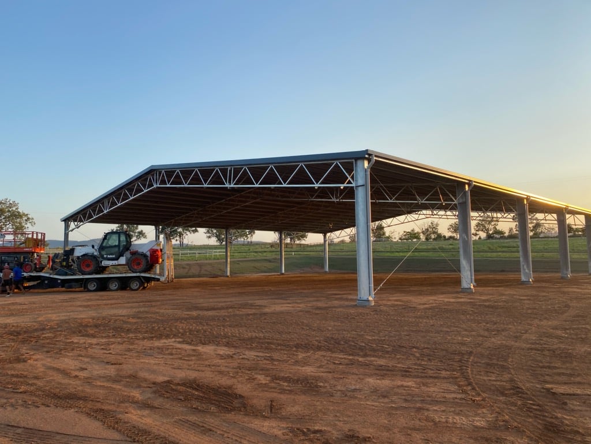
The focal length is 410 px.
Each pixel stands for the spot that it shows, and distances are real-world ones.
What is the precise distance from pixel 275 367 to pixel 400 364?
7.24 ft

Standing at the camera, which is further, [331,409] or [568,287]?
[568,287]

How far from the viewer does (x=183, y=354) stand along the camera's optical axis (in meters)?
8.07

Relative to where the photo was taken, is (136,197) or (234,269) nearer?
(136,197)

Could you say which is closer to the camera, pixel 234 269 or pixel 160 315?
pixel 160 315

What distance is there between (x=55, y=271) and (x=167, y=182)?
8564mm

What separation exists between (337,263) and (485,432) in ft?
168

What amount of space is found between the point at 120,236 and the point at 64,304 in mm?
6674

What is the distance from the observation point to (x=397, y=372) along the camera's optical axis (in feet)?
22.0

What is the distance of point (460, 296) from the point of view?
1780cm

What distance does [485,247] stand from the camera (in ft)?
217

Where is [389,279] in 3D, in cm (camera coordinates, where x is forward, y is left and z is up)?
(3119, -717, -439)

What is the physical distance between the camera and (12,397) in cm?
563

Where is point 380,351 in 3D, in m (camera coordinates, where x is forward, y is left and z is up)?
(8.16, -1.69, -2.58)

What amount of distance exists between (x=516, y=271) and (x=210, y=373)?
133 feet

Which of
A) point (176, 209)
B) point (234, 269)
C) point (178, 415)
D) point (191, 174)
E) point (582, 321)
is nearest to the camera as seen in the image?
point (178, 415)

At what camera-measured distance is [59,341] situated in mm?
9328

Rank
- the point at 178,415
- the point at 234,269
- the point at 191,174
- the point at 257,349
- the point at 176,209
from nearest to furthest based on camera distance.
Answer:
the point at 178,415, the point at 257,349, the point at 191,174, the point at 176,209, the point at 234,269

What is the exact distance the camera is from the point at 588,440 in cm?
420

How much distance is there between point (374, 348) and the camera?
837 centimetres

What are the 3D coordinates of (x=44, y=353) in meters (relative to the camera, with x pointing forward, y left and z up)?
(8.23, 5.07, -2.65)

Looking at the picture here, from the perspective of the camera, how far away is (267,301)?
16.7 meters

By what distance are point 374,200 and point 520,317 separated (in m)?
13.3
